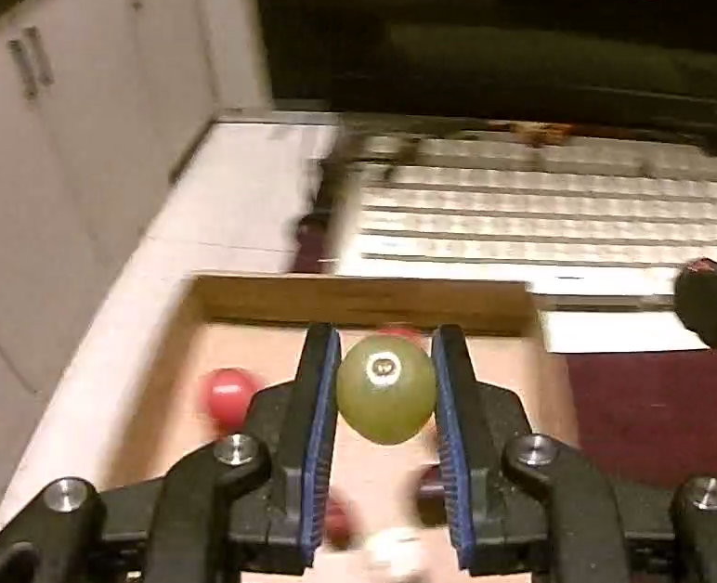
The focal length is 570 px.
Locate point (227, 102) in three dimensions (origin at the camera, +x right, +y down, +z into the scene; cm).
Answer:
(-43.2, -60.0, 174.9)

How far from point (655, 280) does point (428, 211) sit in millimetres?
152

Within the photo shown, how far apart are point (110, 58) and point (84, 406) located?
2.548 ft

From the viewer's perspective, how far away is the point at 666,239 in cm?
33.7

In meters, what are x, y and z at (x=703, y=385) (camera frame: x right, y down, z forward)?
(0.202, 0.064, 0.294)

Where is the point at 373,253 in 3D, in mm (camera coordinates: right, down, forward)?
(9, -23, 345)

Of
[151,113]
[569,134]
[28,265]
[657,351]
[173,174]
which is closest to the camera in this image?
[657,351]

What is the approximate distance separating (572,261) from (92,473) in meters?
1.011

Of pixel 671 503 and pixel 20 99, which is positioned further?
pixel 20 99

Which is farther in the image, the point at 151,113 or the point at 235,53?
the point at 235,53

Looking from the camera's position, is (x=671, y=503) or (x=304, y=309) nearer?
(x=671, y=503)

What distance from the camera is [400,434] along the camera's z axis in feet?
0.365

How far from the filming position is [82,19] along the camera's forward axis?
1009mm

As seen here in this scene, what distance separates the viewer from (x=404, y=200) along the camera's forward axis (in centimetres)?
36.3

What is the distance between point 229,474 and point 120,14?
1.354m

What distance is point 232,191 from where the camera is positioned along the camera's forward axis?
5.140ft

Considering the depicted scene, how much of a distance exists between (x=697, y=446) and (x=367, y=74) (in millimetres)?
323

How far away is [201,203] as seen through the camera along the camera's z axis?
1535 mm

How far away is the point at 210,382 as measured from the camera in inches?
11.04

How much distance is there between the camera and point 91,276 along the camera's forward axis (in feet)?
4.032

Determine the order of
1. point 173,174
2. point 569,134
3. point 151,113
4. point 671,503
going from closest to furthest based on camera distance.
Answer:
point 671,503 < point 569,134 < point 151,113 < point 173,174

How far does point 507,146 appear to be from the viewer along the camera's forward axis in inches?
14.97
